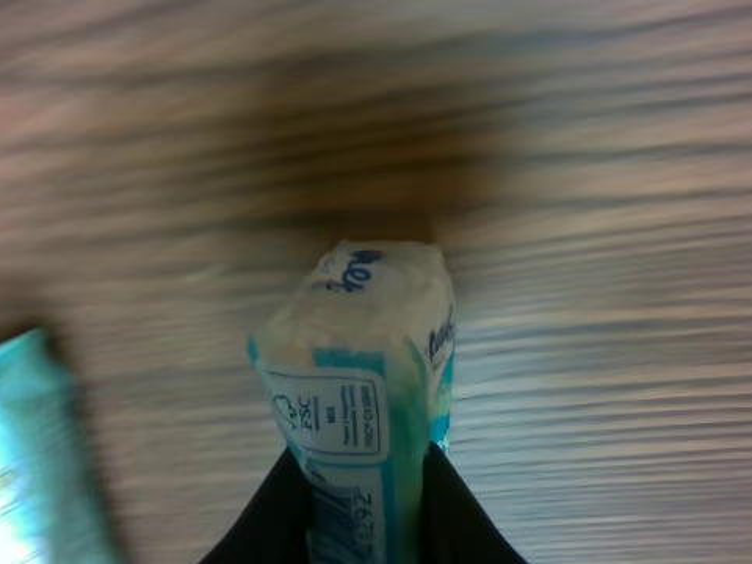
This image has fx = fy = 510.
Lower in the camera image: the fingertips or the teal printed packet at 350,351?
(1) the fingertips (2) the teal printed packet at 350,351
(1)
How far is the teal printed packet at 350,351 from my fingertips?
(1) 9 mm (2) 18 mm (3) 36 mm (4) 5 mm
(3)
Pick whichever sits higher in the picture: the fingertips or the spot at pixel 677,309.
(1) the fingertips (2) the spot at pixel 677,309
(2)
